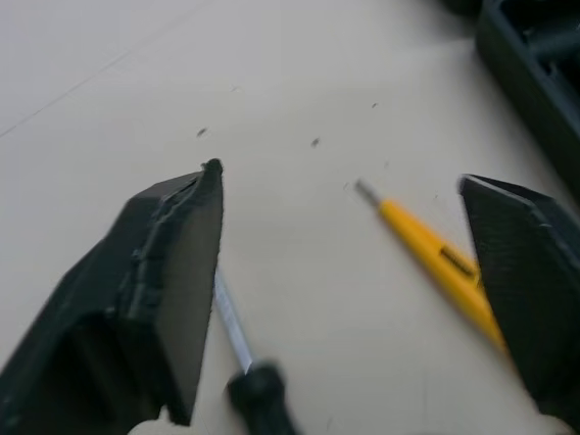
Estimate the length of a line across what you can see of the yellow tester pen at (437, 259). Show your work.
Actual span ≈ 1.4 cm
Edges: (427, 269), (453, 246)
Apparent span = sqrt((453 - 427)^2 + (269 - 246)^2) = 35 px
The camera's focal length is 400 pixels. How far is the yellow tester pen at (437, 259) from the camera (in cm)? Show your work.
Distance = focal length * actual span / apparent span = 400 * 1.4 / 35 = 16.0 cm
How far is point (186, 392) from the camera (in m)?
0.067
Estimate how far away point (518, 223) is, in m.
0.073
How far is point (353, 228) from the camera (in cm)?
16.5
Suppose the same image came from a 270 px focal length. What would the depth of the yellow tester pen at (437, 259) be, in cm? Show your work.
Distance = focal length * actual span / apparent span = 270 * 1.4 / 35 = 10.8 cm
